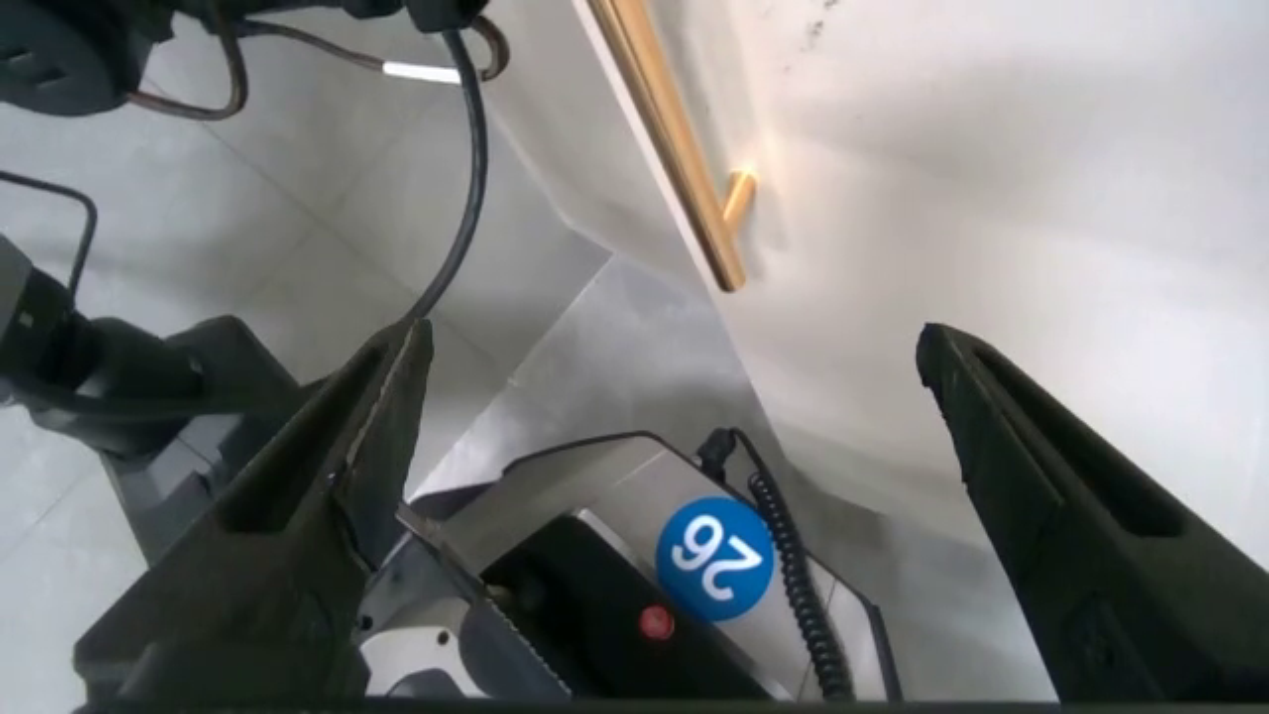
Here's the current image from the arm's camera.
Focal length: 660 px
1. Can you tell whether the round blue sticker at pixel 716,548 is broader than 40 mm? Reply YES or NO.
YES
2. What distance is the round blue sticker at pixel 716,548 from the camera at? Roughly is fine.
Approximately 628 mm
